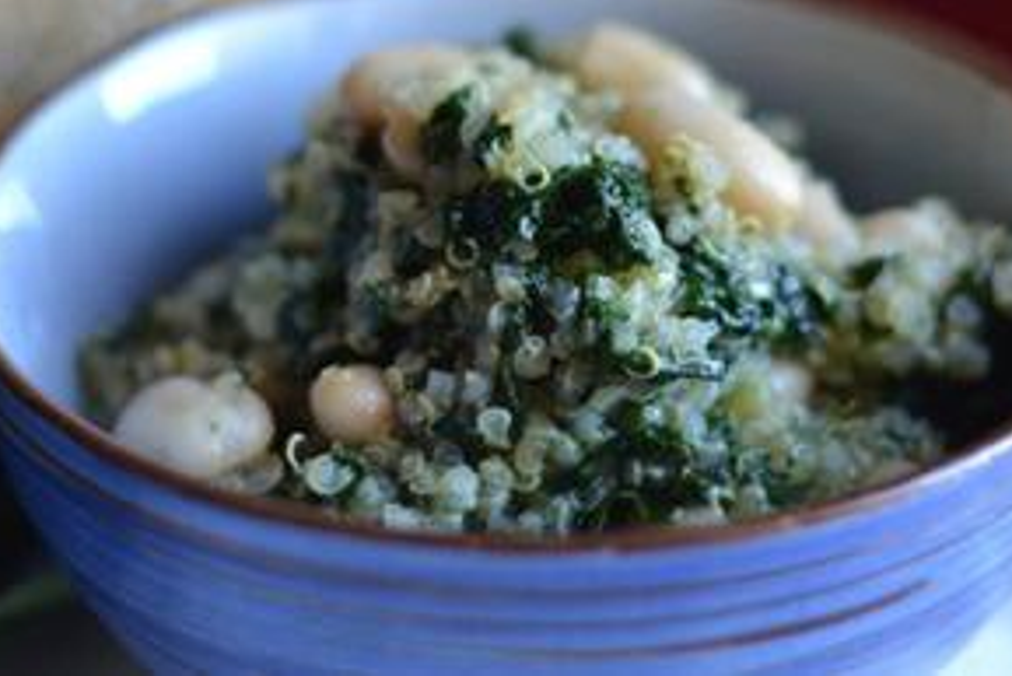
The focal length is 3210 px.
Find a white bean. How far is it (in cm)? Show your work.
Location: (730, 145)
Opposite edges: (632, 99), (800, 204)
Apparent span = sqrt((800 - 632)^2 + (204 - 99)^2) = 198 px
Actual span ≈ 2.0 cm
Depth = focal length * actual span / apparent span = 3210 * 2.0 / 198 = 32.4 cm
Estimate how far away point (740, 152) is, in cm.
32.3
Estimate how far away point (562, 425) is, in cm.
30.9
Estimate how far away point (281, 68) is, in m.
0.384
